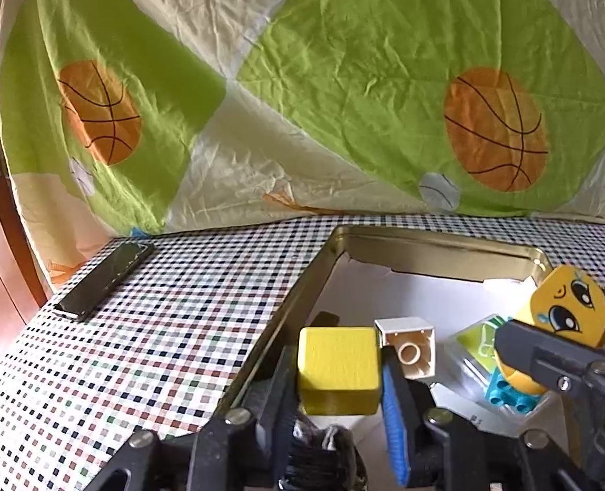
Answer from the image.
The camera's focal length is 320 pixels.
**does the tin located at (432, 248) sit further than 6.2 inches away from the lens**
Yep.

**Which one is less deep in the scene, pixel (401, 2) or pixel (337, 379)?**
Pixel (337, 379).

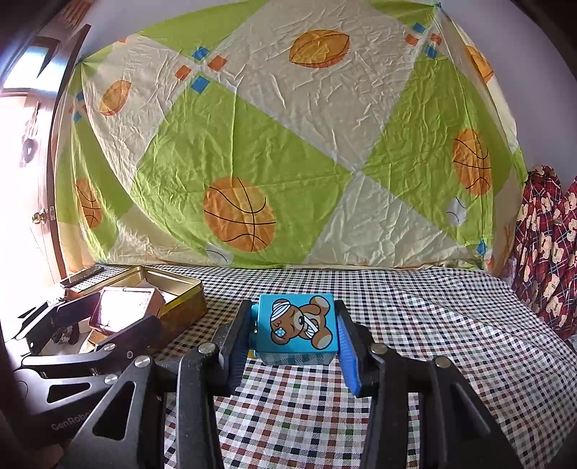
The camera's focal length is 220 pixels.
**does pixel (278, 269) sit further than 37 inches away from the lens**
Nope.

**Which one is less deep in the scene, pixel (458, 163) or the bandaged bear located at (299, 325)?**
The bandaged bear located at (299, 325).

